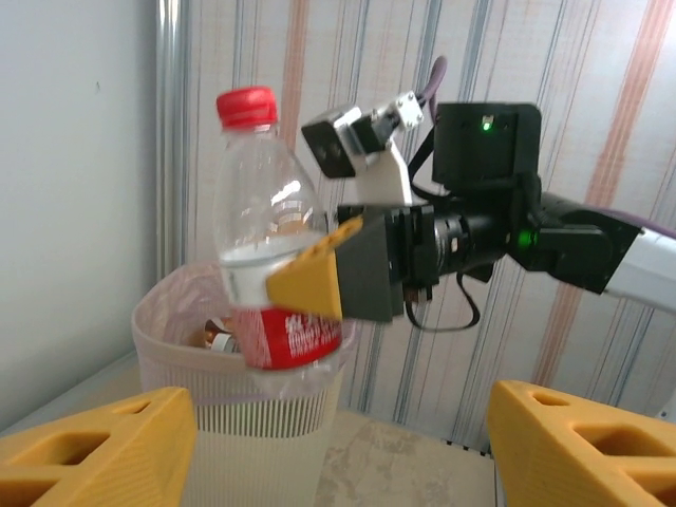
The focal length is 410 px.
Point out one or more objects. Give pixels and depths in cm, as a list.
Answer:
- bin (264, 423): 42.4 cm

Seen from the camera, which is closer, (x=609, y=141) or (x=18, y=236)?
(x=609, y=141)

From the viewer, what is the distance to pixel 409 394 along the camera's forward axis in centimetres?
80.6

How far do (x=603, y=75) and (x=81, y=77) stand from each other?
32.20 inches

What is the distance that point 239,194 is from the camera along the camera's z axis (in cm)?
21.9

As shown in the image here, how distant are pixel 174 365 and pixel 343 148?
27.4cm

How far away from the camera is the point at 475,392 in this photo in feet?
2.496

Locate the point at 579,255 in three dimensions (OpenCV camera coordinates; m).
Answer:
(0.172, 0.003, 0.286)

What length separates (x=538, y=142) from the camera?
0.936 feet

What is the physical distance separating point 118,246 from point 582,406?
917 millimetres

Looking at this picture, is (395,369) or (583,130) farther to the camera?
(395,369)

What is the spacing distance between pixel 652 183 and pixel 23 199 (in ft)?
3.148

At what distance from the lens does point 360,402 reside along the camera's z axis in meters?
0.847

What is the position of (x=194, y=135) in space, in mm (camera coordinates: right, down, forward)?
(-277, -229, 818)

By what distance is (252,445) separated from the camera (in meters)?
0.435

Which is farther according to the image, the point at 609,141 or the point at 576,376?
the point at 576,376

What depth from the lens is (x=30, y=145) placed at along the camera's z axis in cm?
63.4

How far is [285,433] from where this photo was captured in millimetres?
436
